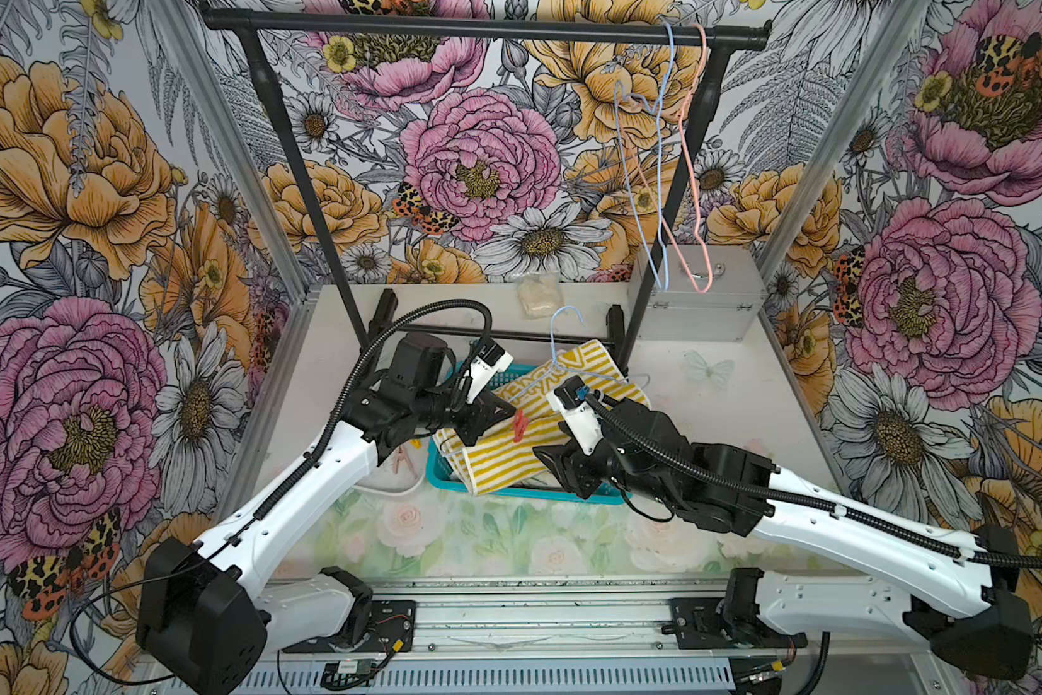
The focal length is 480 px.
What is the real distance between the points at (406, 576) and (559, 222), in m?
0.798
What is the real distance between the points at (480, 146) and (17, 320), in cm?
76.1
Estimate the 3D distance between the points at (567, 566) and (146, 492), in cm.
68.2
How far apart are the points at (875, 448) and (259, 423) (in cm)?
122.0
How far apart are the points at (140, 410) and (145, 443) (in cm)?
5.3
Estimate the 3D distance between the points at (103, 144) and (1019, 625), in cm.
112.6
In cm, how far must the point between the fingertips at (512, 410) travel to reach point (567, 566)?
29.8
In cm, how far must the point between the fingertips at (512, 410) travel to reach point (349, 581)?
33.3
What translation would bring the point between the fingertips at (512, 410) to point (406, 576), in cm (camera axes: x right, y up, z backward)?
-17.9, -28.7, -5.2
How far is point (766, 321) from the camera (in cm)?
123.2
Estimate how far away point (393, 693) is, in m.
0.707
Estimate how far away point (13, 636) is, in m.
0.547
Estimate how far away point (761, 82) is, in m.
0.892
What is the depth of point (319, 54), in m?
0.851
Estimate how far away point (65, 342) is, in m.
0.610
